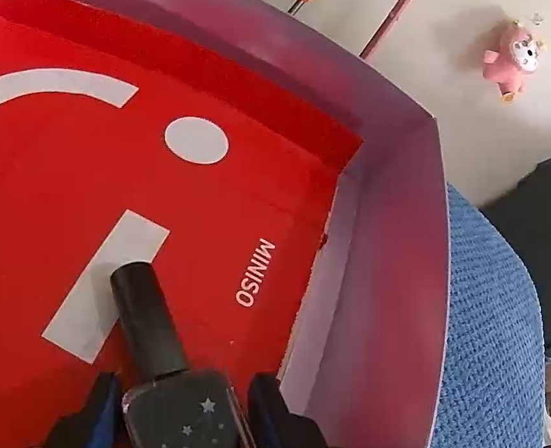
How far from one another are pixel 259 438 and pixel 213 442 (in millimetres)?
13

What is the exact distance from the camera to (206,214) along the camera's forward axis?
0.172 meters

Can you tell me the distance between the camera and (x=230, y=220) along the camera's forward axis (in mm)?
176

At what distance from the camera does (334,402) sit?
134 millimetres

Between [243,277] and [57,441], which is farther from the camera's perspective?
[243,277]

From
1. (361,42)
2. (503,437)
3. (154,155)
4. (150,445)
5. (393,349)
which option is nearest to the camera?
(150,445)

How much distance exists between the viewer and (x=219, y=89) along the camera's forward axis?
0.209 metres

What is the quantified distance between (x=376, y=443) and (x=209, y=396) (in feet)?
0.171

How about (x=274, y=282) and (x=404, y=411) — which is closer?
(x=404, y=411)

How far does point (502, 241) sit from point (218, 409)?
1.101 ft

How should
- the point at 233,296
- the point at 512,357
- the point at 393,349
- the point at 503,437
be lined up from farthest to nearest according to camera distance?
the point at 512,357 → the point at 503,437 → the point at 233,296 → the point at 393,349

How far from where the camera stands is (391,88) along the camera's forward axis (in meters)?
0.193

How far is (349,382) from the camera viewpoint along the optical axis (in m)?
0.134

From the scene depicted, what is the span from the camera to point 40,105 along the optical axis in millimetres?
164

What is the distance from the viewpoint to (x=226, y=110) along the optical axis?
0.212m

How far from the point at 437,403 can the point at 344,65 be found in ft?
0.530

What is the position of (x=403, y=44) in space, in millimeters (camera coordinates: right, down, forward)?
(426, -566, 1107)

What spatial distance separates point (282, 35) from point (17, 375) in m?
0.193

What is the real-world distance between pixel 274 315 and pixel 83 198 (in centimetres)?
9.4

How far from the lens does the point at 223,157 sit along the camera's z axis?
194mm

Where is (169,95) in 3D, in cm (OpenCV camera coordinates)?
(-5.4, -7.1, 20.2)

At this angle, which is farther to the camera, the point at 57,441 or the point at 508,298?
the point at 508,298

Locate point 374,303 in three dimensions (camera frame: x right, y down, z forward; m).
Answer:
(0.040, 0.030, 0.153)
